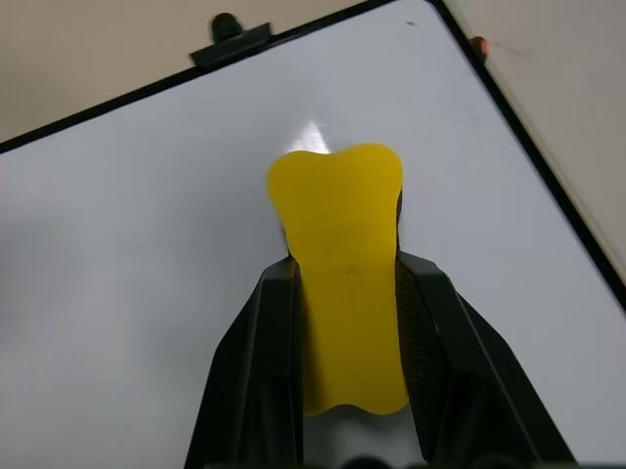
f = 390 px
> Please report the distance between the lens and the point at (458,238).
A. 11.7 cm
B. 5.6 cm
A
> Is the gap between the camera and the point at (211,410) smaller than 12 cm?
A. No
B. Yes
B
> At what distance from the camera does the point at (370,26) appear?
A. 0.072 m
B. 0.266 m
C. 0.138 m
C
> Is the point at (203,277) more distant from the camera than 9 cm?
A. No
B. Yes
B
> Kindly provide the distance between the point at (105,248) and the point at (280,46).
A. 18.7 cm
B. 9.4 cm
B
